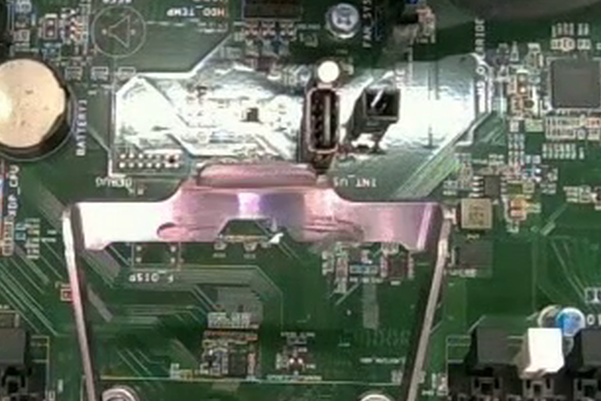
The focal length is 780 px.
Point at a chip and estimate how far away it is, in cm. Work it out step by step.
Location: (574, 77)
Endpoints: (577, 57), (577, 109)
Size in the image = 109 - 57 = 52 px
Actual size: about 1.2 cm
Distance from the camera = focal length * actual size / size in the image = 780 * 1.2 / 52 = 18.0 cm
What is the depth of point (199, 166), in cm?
17.3
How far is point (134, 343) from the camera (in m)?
0.171
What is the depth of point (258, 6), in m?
0.173
